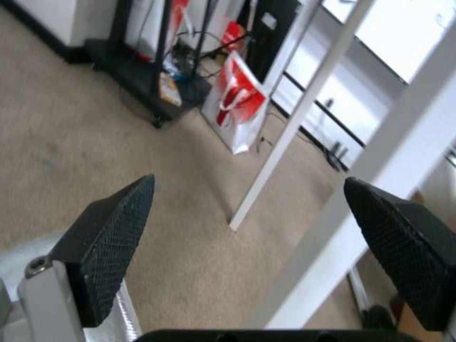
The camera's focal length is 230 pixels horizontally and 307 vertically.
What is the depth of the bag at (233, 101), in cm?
124.4
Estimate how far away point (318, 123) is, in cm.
277.6
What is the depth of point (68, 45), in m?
0.883
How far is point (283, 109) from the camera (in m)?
2.821
